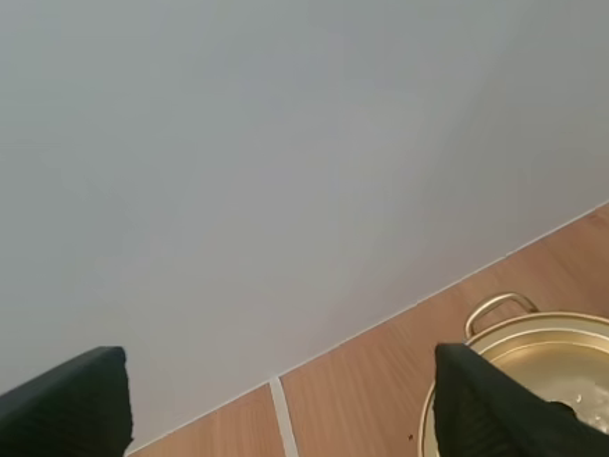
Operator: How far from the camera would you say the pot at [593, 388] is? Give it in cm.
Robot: 31.9 cm
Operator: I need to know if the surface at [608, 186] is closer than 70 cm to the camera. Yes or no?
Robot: Yes
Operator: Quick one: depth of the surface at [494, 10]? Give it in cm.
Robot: 34.6 cm
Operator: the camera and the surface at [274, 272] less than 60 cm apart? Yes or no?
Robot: Yes
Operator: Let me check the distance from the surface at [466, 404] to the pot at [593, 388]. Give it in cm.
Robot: 28.0 cm
